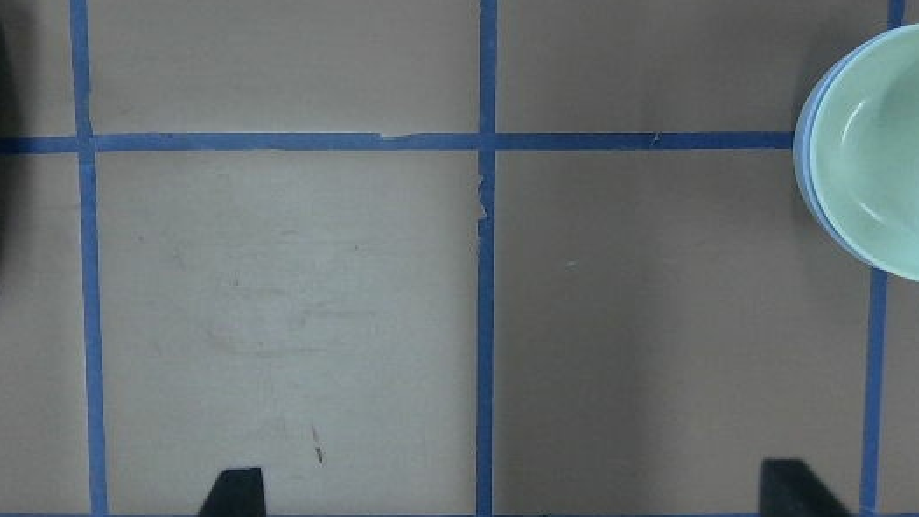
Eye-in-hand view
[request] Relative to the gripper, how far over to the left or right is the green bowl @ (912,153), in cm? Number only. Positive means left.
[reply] -26.1
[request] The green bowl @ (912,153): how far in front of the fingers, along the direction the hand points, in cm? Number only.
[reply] 32.6
